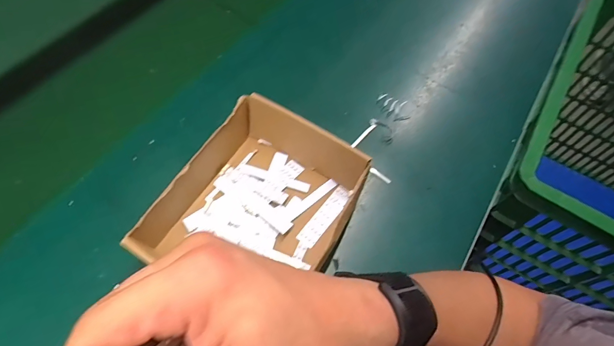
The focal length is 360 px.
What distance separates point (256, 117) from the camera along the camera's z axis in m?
0.449

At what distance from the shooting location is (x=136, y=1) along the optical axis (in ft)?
1.989

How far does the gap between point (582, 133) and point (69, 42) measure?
100.8cm

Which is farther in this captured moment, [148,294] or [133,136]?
[133,136]

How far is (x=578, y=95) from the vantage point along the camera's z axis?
0.723 meters

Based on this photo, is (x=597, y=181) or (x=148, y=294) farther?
(x=597, y=181)

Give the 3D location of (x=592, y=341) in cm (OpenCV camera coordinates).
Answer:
(19.1, 11.3, 23.0)

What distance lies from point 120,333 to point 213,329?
33 mm

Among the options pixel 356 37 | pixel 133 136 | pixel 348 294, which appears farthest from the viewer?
pixel 356 37

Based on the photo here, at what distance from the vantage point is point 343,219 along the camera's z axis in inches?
14.96

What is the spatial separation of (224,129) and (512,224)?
1.295 feet

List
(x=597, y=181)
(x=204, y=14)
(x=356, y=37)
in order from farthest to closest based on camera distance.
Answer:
(x=597, y=181)
(x=356, y=37)
(x=204, y=14)

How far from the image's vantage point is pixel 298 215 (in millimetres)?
429

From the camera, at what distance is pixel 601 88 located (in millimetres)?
694

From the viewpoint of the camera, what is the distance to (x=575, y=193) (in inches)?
33.49

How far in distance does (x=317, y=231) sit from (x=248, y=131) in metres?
0.159

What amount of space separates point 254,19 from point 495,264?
0.568m

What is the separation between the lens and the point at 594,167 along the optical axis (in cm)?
81.6

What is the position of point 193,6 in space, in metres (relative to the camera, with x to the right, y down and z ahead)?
(-0.191, -0.282, 0.610)

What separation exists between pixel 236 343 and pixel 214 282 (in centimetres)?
2.5

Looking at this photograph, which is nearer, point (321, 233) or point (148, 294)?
point (148, 294)

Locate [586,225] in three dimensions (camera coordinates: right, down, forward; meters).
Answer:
(0.303, 0.056, 0.371)

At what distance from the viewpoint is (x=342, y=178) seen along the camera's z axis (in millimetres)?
444
